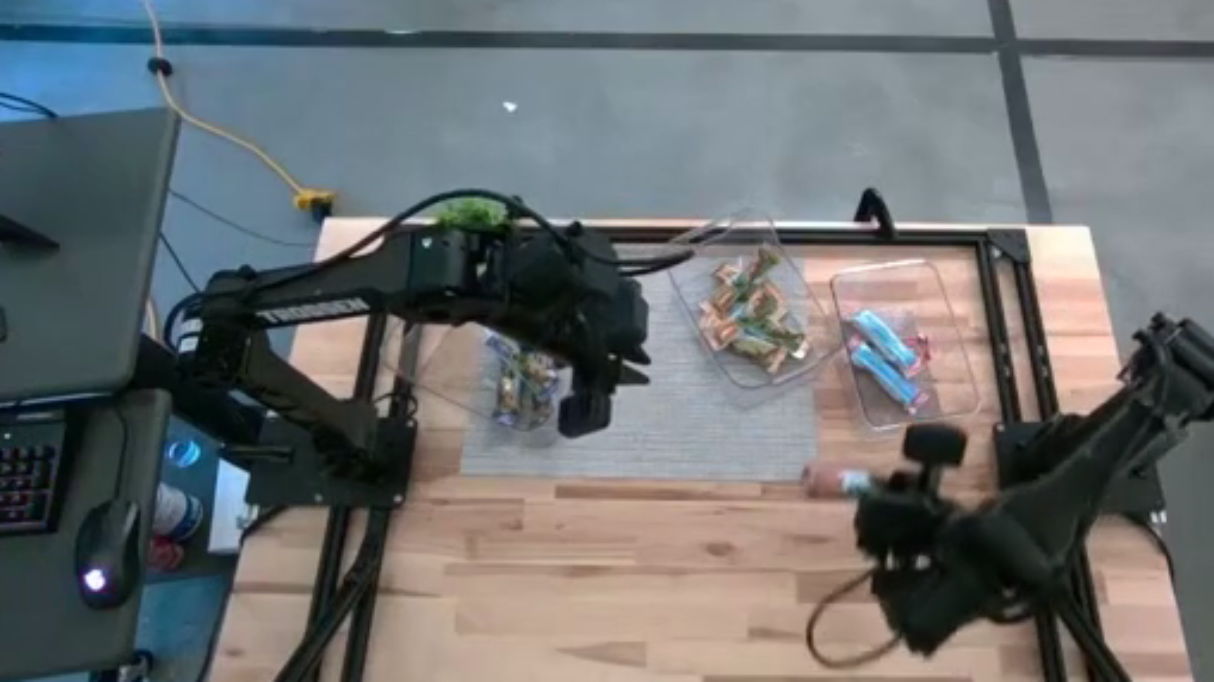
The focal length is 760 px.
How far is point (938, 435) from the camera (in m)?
0.744
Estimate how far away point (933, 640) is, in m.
0.644
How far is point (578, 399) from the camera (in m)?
0.693
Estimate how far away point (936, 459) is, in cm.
74.9
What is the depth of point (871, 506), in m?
0.717
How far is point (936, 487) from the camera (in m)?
0.775
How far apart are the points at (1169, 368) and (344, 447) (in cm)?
84.8
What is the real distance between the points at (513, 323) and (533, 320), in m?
0.017
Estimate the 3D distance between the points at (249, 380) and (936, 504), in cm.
65.7
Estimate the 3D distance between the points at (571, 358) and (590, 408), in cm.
5.6
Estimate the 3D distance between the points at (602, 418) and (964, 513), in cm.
34.9
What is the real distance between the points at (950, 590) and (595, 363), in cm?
37.2
